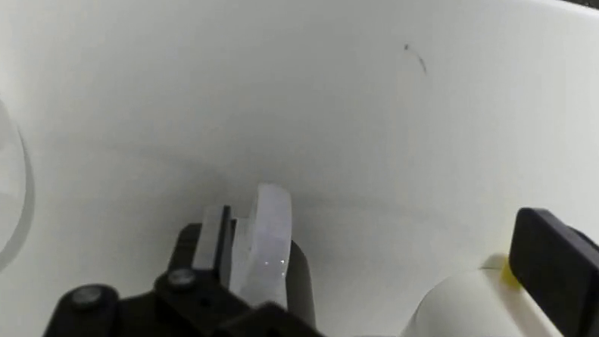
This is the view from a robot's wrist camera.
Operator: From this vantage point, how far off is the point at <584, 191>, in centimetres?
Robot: 30.9
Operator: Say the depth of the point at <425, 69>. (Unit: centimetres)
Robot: 27.4
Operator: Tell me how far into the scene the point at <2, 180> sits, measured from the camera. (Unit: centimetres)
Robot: 28.0
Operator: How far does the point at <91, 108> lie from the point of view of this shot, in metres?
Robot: 0.273
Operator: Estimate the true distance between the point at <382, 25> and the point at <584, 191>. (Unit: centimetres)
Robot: 15.6
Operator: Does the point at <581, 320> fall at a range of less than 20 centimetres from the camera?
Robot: Yes
